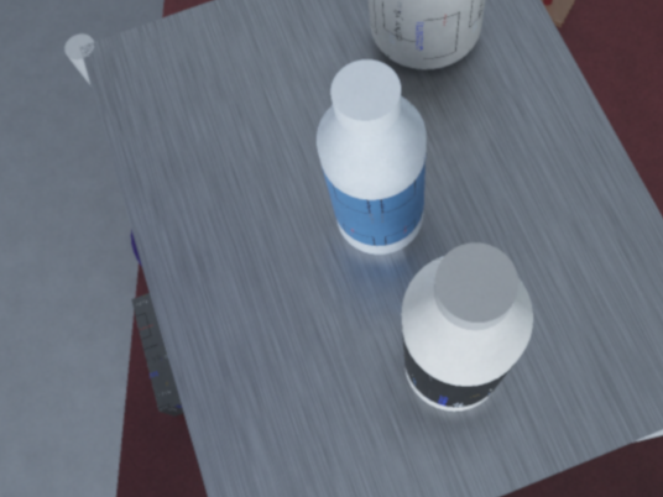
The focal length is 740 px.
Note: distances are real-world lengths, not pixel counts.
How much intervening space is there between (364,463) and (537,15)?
30.9cm

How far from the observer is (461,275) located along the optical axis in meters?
0.265

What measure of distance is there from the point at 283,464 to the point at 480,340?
17.5 cm

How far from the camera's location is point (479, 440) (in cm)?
40.3

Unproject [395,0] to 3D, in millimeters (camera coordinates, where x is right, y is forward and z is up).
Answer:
(36, 419, 142)

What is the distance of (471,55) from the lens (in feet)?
1.577

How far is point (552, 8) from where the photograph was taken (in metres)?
1.131

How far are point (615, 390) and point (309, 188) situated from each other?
0.705 feet

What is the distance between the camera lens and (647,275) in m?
0.422

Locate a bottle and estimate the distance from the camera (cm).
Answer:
(464, 325), 26.7 cm

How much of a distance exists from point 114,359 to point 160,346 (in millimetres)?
1002

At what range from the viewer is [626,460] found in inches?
36.45

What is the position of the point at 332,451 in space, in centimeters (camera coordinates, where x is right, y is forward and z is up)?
(0.1, 41.0, -11.2)

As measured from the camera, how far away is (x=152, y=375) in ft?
3.148

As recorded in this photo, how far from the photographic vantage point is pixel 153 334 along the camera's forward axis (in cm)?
97.7
